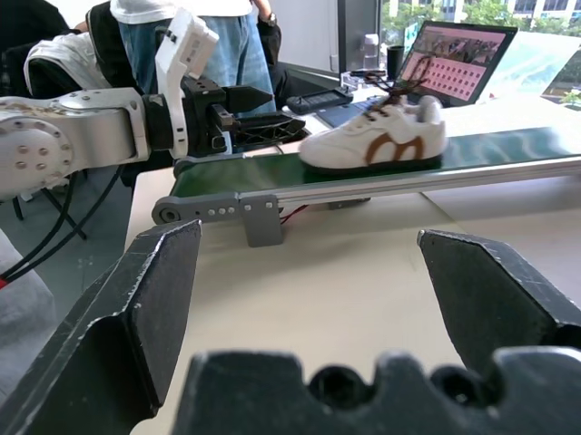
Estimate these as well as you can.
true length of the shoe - 5.8 inches.
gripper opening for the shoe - 2.5 inches.
